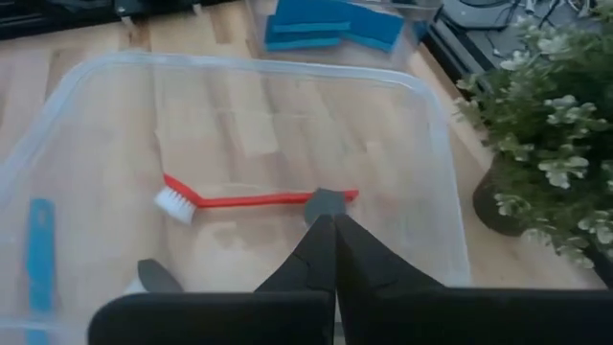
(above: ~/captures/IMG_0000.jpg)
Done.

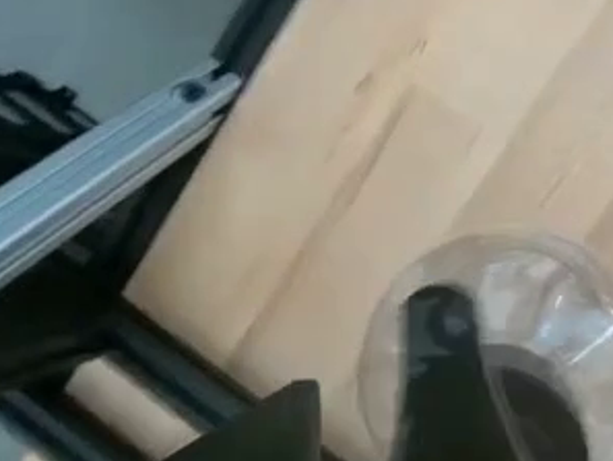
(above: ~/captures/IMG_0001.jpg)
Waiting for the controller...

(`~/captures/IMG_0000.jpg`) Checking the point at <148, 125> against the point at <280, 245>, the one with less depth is the point at <280, 245>.
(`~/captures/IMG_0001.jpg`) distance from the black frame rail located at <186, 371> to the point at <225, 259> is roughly 2 inches
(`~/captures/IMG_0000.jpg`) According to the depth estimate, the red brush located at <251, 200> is 12 inches from the camera.
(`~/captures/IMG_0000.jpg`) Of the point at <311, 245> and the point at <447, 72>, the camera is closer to the point at <311, 245>.
